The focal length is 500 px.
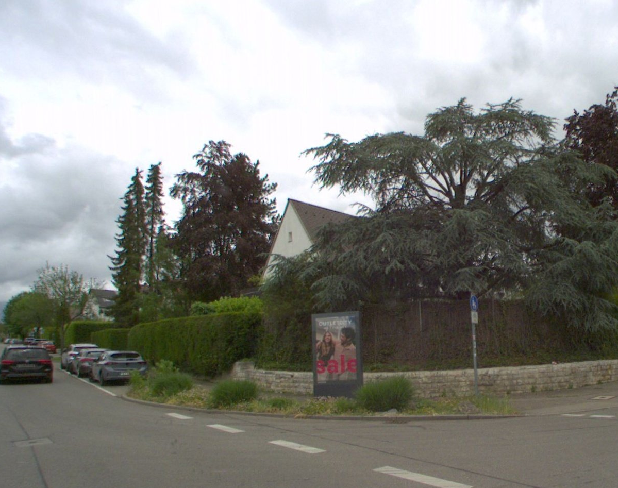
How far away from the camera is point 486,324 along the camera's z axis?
52.7 ft

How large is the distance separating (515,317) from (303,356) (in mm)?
7832

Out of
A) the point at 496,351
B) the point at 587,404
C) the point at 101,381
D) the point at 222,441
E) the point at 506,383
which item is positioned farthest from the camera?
the point at 101,381

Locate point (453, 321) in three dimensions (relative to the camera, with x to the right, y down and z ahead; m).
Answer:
(4.90, 2.53, 16.41)

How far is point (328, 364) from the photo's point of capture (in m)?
13.6

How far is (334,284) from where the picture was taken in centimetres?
1622

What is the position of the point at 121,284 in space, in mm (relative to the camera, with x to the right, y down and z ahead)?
(-16700, 4137, 53212)

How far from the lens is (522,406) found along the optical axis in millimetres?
11423

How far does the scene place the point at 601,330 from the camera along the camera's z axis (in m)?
14.8

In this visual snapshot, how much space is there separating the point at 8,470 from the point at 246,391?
658 cm

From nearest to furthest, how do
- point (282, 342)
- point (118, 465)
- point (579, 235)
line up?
point (118, 465) → point (579, 235) → point (282, 342)

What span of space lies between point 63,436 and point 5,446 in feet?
3.04

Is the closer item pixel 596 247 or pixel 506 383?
pixel 506 383

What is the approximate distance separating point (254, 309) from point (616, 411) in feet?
56.0

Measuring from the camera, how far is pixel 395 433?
334 inches

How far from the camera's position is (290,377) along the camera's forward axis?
57.6ft

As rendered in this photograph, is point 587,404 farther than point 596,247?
No

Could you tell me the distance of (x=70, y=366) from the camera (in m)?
30.5

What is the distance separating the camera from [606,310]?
17746mm

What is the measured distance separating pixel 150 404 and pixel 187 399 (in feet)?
3.90

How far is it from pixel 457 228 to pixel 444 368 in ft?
14.7

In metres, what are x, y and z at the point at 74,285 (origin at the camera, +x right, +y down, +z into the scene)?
(-17.84, 3.70, 46.39)

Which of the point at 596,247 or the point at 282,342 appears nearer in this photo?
the point at 596,247
